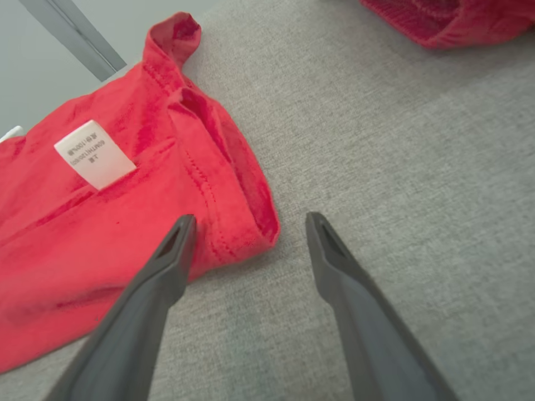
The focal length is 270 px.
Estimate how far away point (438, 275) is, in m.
0.09
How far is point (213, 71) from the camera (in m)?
0.20
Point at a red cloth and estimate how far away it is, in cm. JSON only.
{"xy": [36, 248], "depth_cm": 16.9}
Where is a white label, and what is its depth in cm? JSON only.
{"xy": [88, 149], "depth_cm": 14.2}
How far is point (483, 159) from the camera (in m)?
0.10
